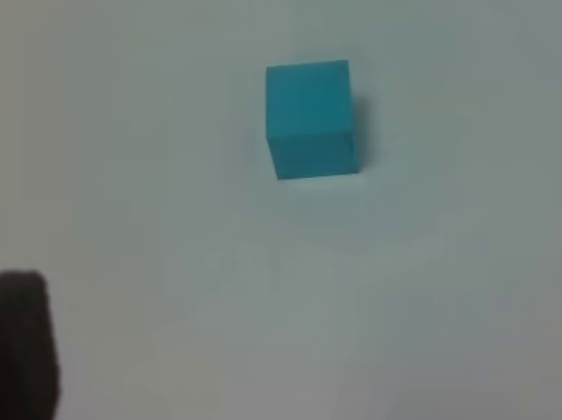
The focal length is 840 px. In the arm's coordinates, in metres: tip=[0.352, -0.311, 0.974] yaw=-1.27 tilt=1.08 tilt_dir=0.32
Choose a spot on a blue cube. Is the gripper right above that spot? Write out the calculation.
Blue cube: at (309, 119)
Spot straight below the gripper: below the image
Gap right in the image ≈ -0.010 m
Gap up in the image ≈ 0.182 m
Image right, in the arm's axes = (cos(yaw), sin(yaw)) = (cos(-1.27), sin(-1.27)) = (0.296, -0.955)
Image up, in the arm's axes = (-sin(yaw), cos(yaw)) = (0.955, 0.296)
Move = gap right × image right + gap up × image up = -0.010 × (0.296, -0.955) + 0.182 × (0.955, 0.296) = (0.171, 0.063) m
Target = tip + move = (0.352, -0.311) + (0.171, 0.063) = (0.523, -0.248) m
Distance to move = √(0.171² + 0.063²) = 0.182 m
Lined up (within 0.02 m)? 0.182 ≥ 0.02, so no
